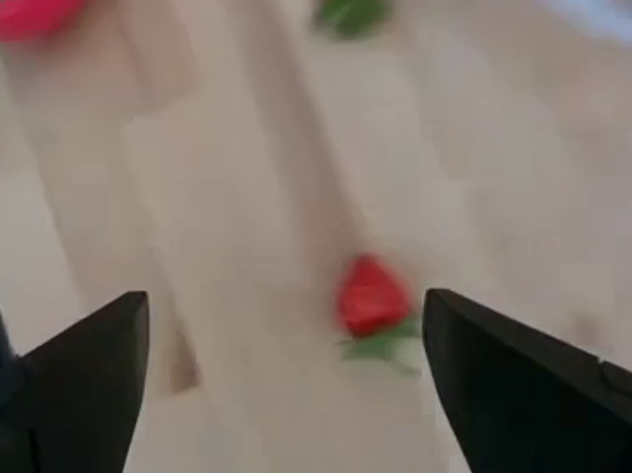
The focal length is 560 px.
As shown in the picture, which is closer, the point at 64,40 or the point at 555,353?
the point at 555,353

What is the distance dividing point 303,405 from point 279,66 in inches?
6.06

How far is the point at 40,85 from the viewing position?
0.253 meters

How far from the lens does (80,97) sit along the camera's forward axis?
9.97 inches

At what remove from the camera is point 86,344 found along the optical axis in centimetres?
7.5

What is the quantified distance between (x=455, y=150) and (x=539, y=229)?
1.89 inches

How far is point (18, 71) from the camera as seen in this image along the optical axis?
0.254 metres

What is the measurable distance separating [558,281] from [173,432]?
18.4cm

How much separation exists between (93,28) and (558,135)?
0.214 m

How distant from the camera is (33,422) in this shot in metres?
0.056

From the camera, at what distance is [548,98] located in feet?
0.809

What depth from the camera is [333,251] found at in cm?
25.3

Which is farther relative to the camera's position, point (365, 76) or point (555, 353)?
point (365, 76)

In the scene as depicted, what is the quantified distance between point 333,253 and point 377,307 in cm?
3.6

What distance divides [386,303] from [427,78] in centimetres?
9.9

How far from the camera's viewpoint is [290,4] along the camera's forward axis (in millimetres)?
248

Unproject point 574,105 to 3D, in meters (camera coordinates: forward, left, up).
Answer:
(0.246, -0.106, 0.055)

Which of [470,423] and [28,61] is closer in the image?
[470,423]

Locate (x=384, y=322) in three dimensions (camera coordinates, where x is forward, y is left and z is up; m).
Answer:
(0.233, -0.027, -0.035)

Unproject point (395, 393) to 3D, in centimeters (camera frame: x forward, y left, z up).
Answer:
(25.5, -3.4, -6.9)

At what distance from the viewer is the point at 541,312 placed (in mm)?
251
